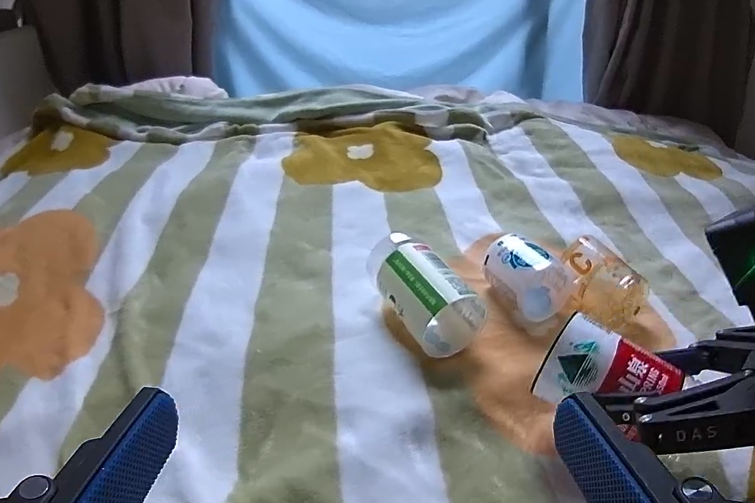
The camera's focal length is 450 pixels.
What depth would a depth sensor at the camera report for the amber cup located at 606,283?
~36.7 cm

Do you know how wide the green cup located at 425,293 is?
~5.9 cm

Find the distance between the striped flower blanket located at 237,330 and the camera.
~37.8 cm

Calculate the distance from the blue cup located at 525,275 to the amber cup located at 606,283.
~7.7 cm

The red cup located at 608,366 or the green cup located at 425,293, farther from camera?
the green cup

